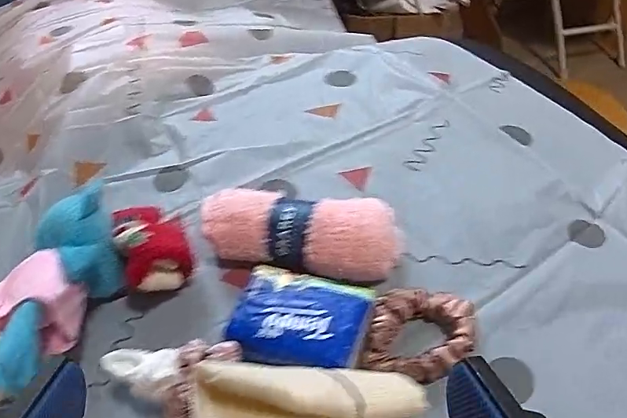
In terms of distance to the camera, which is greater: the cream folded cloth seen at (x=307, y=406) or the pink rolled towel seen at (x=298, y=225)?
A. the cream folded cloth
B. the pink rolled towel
B
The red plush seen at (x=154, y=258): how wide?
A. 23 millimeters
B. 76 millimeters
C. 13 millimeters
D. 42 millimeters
D
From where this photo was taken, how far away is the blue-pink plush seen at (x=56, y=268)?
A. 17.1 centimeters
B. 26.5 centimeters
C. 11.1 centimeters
B
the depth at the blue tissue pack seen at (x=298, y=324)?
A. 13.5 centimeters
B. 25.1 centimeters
B
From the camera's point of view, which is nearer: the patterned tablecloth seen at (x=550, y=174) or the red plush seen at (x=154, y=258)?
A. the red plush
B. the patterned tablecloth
A
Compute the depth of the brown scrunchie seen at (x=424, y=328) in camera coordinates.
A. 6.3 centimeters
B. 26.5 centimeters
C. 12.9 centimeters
B
